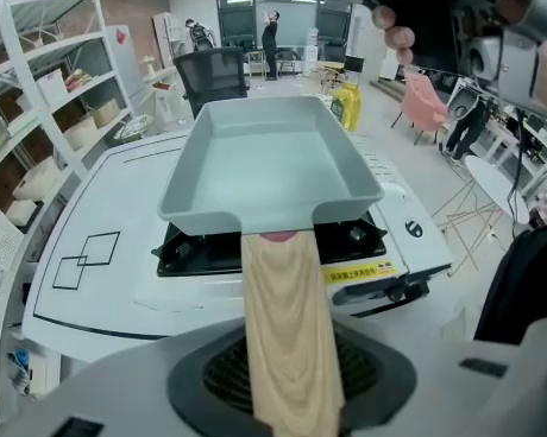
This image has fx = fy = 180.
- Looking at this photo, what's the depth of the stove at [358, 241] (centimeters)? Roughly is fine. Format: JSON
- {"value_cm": 16}
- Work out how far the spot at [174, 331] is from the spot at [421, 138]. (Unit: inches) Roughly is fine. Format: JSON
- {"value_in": 129}
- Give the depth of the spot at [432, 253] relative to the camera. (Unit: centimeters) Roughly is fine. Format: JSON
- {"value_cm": 15}
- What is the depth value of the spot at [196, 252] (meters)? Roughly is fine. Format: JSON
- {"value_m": 0.16}
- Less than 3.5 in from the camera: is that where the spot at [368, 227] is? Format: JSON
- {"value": false}
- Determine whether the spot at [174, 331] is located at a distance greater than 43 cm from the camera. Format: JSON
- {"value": false}
